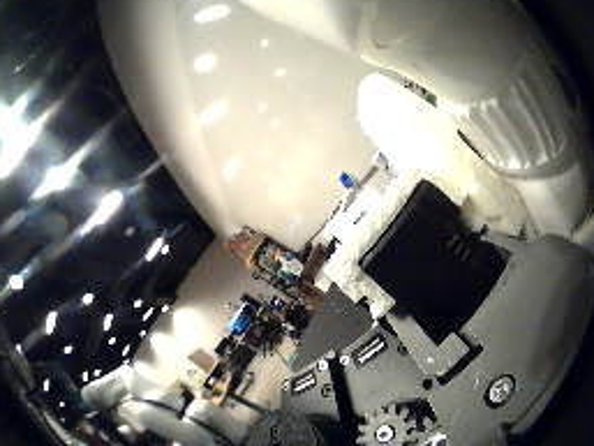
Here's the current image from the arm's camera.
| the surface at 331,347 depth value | 47.4 centimetres. |
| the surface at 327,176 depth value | 104.4 centimetres. |
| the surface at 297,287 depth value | 163.0 centimetres. |
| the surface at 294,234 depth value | 201.8 centimetres. |
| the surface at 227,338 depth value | 455.6 centimetres. |
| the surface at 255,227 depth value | 257.8 centimetres. |
